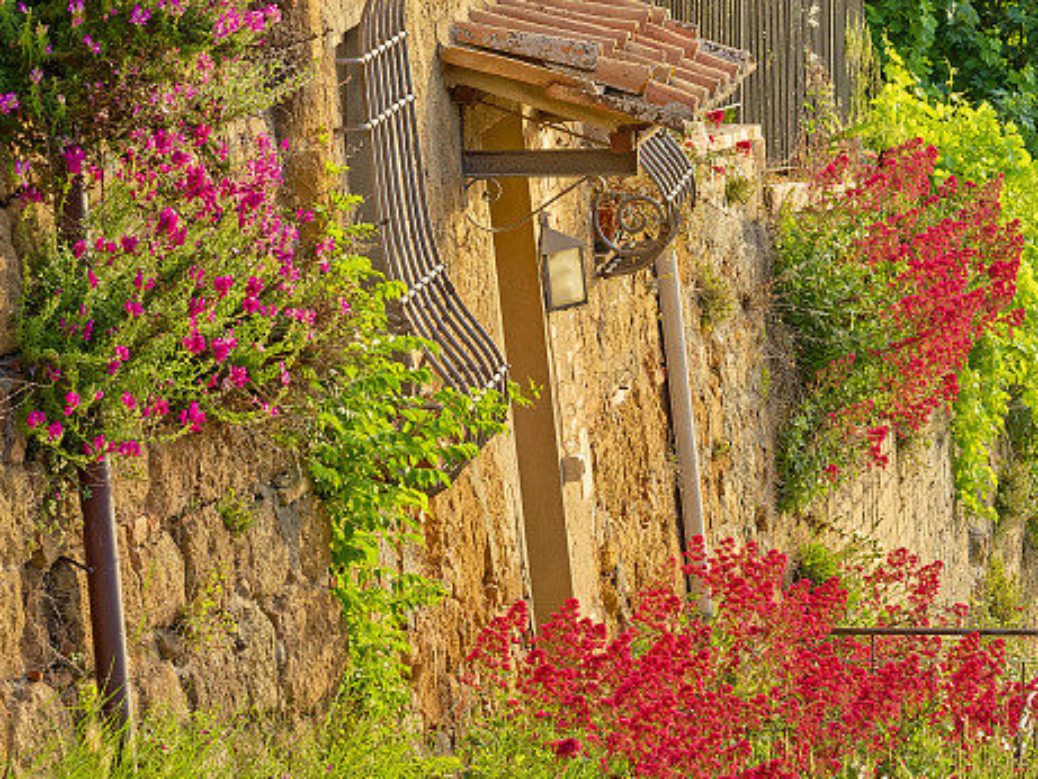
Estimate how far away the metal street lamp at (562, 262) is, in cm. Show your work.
Edge pixels: (547, 225), (549, 310)
Real size ≈ 31.9 cm
Size in the image = √((549 − 547)² + (310 − 225)²) = 85 px
Focal length ≈ 3900 px
Depth = focal length × real size / size in the image = 3900 × 31.9 / 85 = 1463.6 cm
